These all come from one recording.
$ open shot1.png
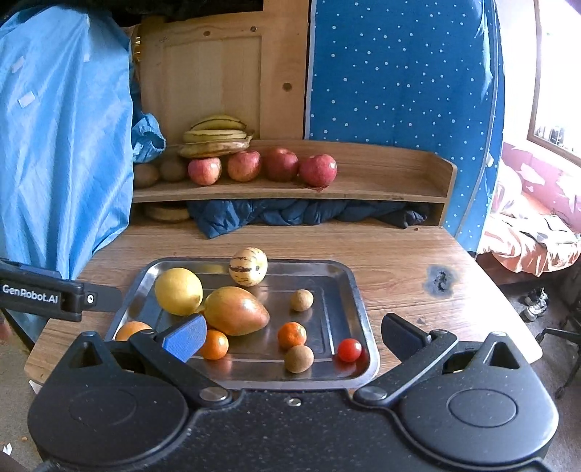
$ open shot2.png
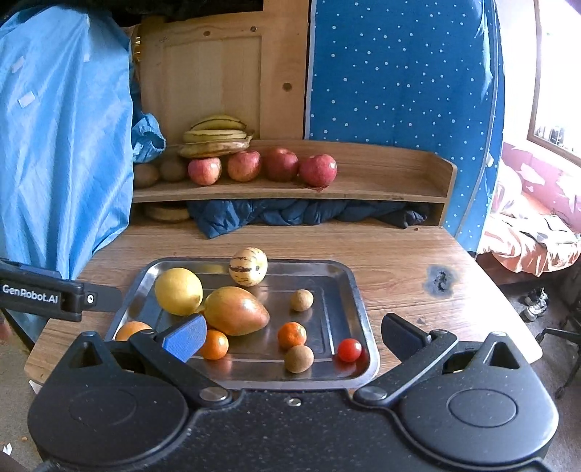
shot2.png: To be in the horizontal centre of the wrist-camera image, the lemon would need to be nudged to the right.
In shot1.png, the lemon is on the left.
